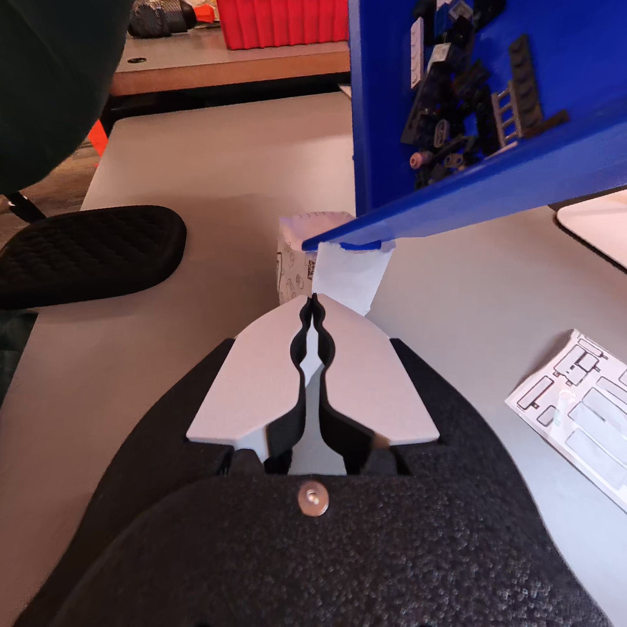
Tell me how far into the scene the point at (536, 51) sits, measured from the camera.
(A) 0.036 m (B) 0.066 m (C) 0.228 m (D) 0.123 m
D
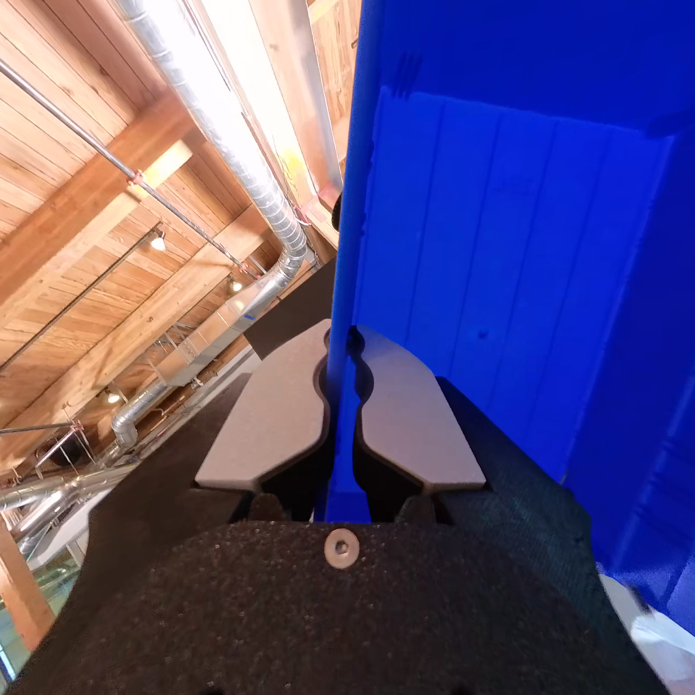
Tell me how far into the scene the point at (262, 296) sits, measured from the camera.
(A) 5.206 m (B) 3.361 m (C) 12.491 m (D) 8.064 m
B
